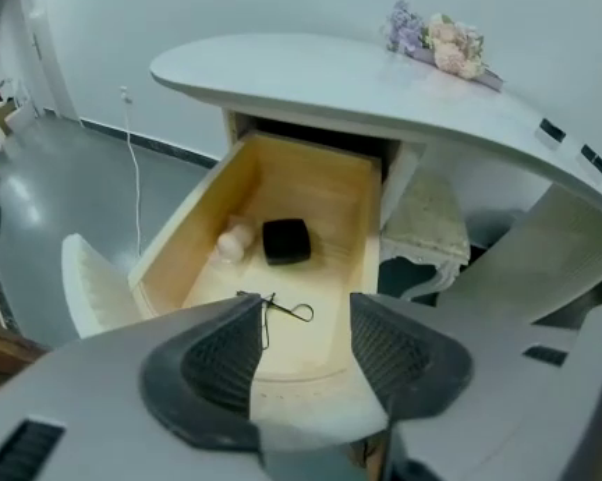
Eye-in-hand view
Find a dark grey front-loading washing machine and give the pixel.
not found
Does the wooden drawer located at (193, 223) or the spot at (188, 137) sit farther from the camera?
the spot at (188, 137)
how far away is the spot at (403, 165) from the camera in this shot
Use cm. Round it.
~27 centimetres
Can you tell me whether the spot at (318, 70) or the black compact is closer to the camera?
the spot at (318, 70)
